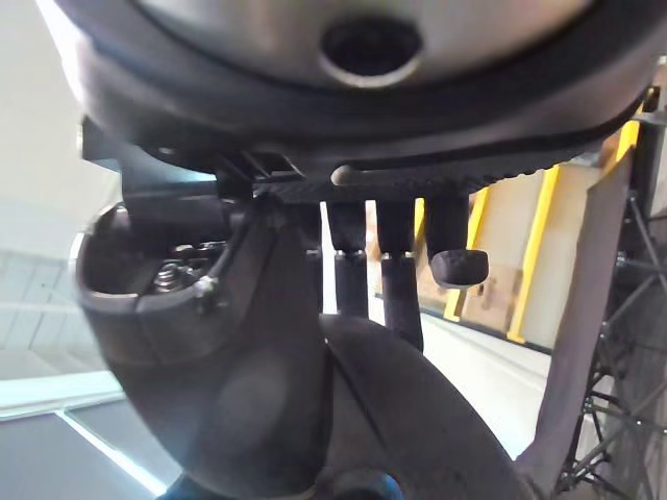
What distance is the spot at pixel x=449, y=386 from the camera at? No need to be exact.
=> ~9 cm
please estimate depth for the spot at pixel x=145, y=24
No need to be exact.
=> ~4 cm
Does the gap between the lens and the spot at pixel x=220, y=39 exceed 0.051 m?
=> no
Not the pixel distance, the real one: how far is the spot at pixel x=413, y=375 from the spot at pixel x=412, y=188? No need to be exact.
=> ~6 cm
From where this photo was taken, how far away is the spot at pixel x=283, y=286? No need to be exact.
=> ~6 cm
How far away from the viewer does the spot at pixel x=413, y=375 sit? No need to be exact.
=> ~9 cm
